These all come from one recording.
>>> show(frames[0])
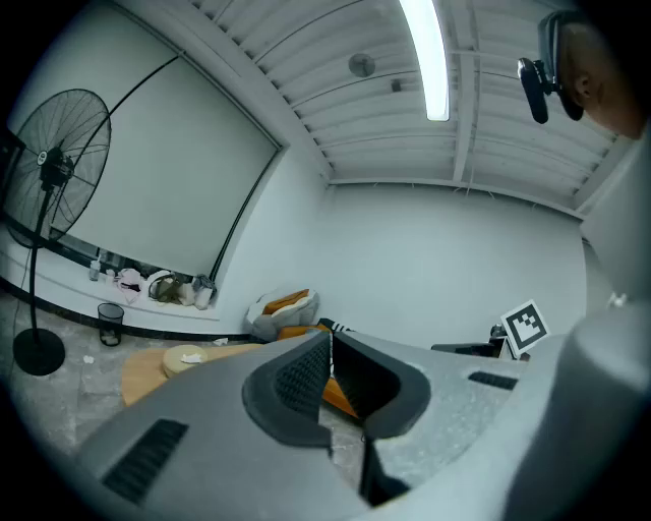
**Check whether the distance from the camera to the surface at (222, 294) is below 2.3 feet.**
No

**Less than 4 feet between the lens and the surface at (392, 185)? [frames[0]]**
No

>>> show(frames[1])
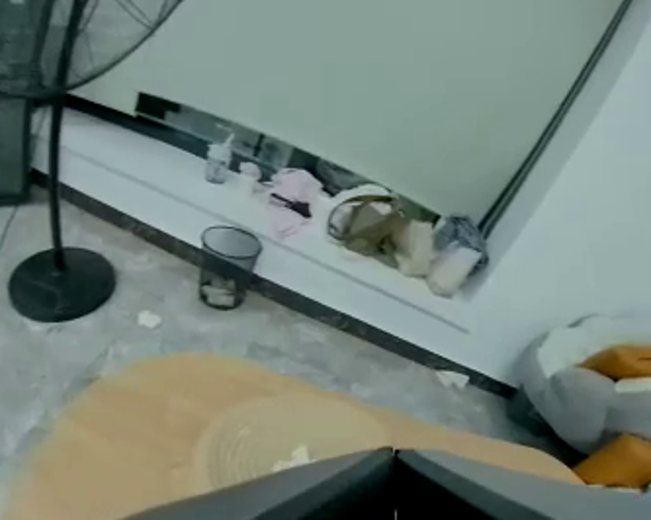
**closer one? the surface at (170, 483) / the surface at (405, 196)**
The surface at (170, 483)

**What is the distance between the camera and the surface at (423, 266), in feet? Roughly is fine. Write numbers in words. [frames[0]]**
Five feet

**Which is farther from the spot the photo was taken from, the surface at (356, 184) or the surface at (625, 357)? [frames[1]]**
The surface at (356, 184)

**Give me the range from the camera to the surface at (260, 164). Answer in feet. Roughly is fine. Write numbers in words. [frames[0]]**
Six feet

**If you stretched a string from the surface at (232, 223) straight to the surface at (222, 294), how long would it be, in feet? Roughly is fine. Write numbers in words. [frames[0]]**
Three feet

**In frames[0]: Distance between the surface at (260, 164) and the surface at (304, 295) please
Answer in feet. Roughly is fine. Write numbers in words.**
Six feet

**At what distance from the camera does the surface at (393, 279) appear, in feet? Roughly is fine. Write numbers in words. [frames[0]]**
Five feet

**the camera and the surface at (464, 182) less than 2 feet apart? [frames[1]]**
No

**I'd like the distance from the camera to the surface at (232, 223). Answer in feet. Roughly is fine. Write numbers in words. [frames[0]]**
Five feet

